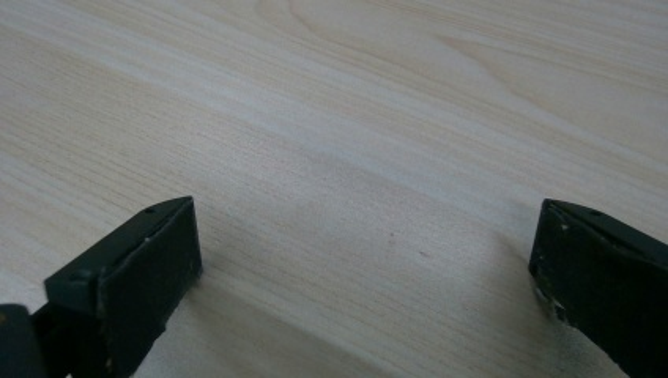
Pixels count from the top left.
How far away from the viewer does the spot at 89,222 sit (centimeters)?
10.4 cm.

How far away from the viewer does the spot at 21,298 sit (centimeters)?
9.4 cm.

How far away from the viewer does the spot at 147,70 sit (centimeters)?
13.1 cm.

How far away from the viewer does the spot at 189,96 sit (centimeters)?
12.5 cm.

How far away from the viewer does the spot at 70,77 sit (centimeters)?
13.0 cm.

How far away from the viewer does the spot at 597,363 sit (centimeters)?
8.7 cm.

